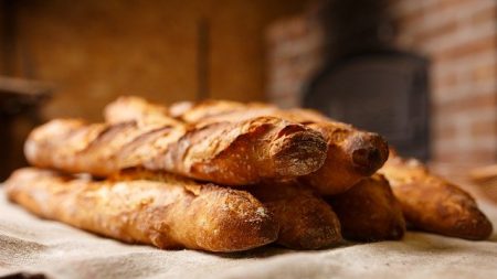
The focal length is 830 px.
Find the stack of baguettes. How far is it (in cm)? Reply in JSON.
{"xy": [231, 180], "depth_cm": 88.0}
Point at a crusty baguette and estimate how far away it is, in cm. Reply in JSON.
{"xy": [181, 148], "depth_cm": 93.7}
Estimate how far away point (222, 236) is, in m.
0.831
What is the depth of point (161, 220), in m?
0.908
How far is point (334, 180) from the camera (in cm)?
90.1
